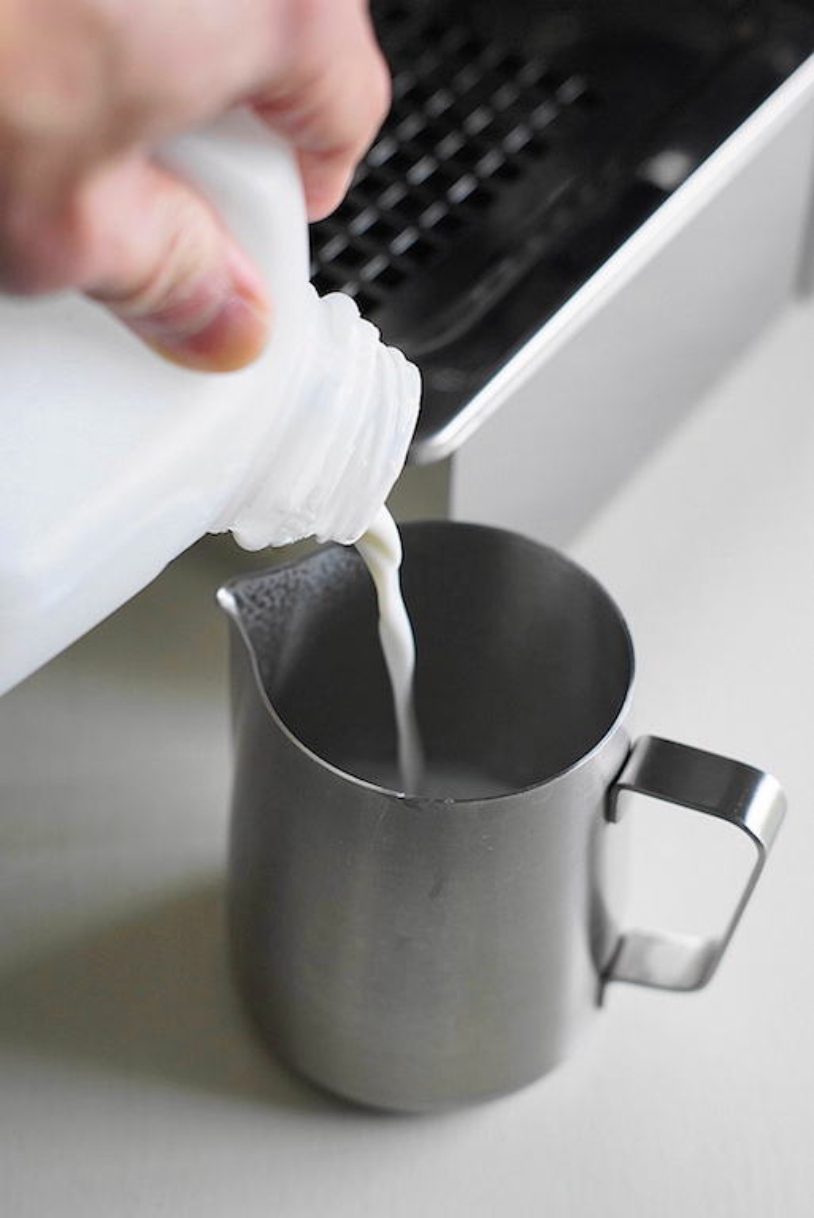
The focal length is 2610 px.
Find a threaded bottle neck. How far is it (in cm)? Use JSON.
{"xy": [334, 433], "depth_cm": 45.4}
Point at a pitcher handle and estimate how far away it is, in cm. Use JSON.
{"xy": [714, 800], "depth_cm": 49.1}
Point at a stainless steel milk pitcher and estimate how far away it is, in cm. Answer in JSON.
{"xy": [448, 874], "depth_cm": 47.9}
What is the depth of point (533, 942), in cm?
50.0
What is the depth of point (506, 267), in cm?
61.5
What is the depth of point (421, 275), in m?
0.620
